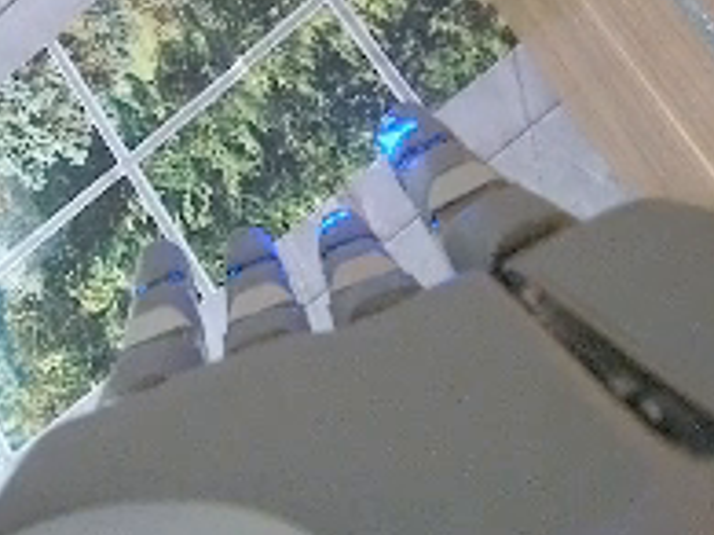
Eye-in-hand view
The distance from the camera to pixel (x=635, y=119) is forty-nine centimetres.
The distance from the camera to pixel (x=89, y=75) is sixty-two centimetres.
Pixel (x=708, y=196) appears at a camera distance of forty-six centimetres.
